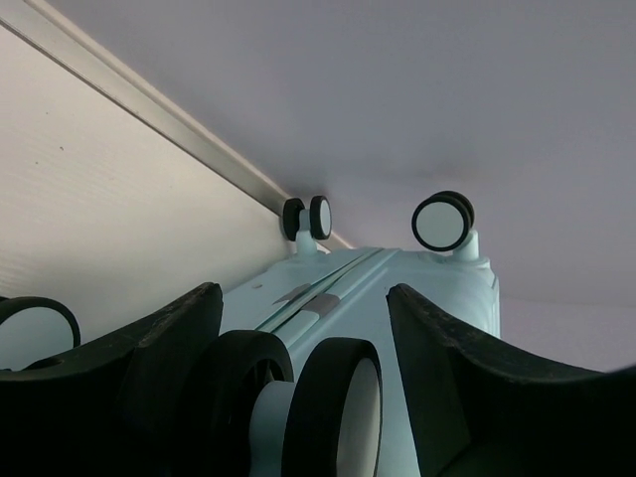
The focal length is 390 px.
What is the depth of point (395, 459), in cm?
16.8
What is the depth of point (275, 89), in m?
0.305
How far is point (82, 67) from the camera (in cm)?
26.8
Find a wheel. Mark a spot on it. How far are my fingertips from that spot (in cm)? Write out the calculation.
Where the fingertips would meet: at (305, 283), depth ≈ 14.9 cm
Wheel: at (319, 208), depth ≈ 46.5 cm
Forward = object depth − fingertip depth = 46.5 − 14.9 = 31.6 cm
Right of the fingertips ≈ 0.4 cm
Down from the fingertips ≈ -5.5 cm
Straight-line distance = √(forward² + right² + down²) = √(31.6² + 0.4² + (-5.5)²) = 32.1 cm
